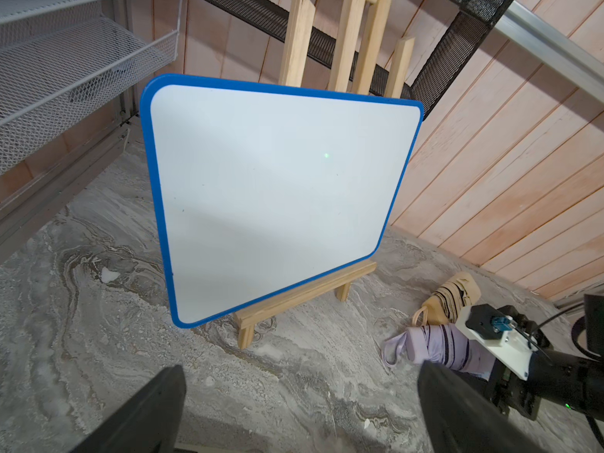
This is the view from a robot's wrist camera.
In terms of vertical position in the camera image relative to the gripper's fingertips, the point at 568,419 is further down.
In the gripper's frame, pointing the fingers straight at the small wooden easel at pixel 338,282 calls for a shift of 4.8 centimeters to the right and 12.9 centimeters down.
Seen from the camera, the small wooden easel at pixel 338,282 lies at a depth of 34.4 centimeters.
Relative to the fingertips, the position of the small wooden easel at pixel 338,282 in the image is higher.
